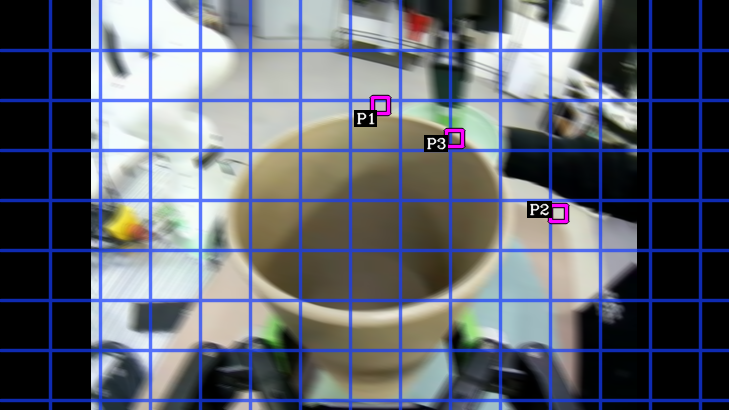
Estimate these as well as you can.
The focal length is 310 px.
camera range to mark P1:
2.53 m.
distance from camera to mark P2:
1.94 m.
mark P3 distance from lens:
0.10 m.
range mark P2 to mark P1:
1.67 m.
